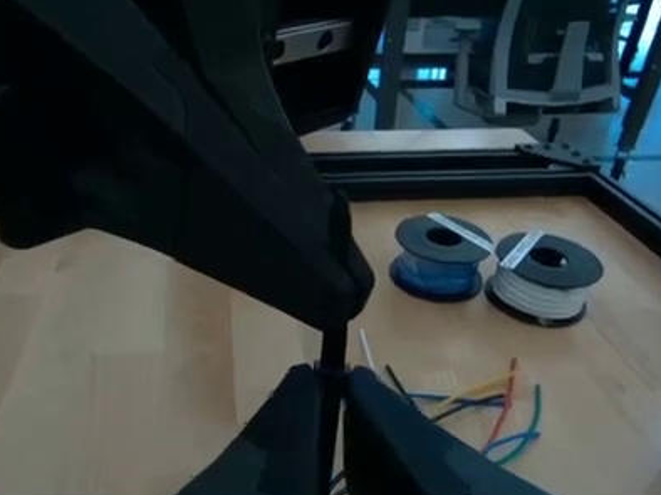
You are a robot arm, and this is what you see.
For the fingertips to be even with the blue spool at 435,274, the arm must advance 261 mm.
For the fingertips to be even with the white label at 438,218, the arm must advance 301 mm.
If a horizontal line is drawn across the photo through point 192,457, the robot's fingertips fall above it.
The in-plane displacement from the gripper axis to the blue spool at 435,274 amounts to 97 mm to the right and 61 mm down.
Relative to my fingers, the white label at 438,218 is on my right.
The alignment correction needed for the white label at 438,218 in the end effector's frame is 107 mm to the right and 30 mm down.
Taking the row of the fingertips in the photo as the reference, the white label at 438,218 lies above it.
